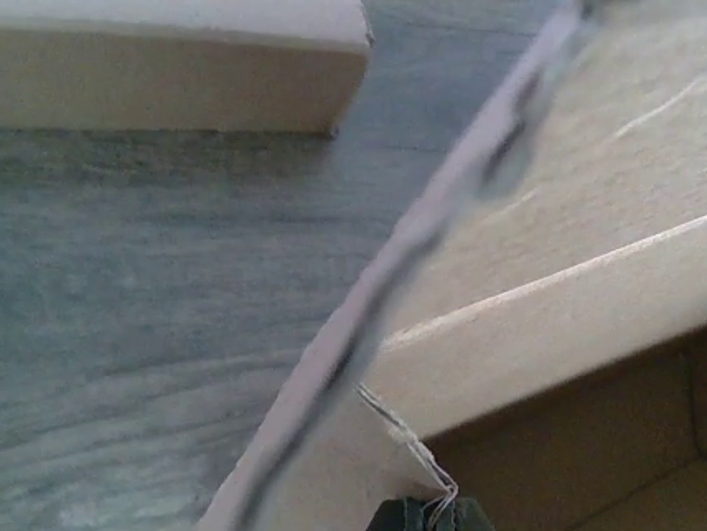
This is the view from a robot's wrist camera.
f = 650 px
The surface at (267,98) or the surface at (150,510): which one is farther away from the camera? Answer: the surface at (267,98)
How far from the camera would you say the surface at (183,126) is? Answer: 31.6 cm
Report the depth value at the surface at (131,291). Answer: 27.8 cm
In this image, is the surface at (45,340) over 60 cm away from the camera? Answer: nope
